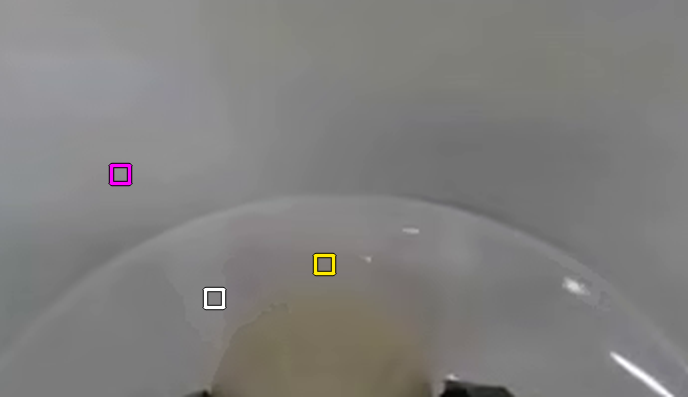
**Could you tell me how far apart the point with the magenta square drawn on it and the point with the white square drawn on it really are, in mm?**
65 millimeters

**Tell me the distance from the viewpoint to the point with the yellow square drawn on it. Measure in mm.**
240 millimeters

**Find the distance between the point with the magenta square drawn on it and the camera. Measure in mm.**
256 millimeters

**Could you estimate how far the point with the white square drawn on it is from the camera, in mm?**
235 millimeters

